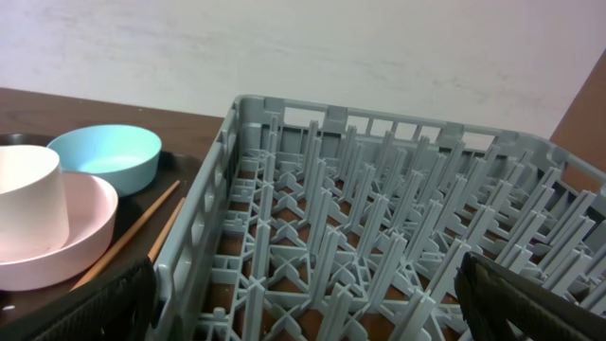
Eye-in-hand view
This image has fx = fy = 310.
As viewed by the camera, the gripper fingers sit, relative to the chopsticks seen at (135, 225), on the right.
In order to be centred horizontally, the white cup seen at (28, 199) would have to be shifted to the right.
